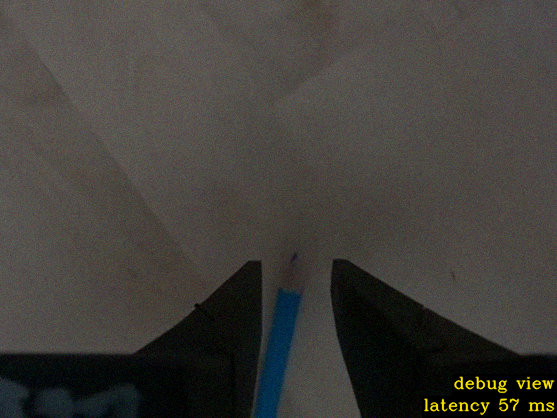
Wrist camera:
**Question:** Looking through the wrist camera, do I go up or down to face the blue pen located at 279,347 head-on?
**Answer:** Down, in the camera frame.

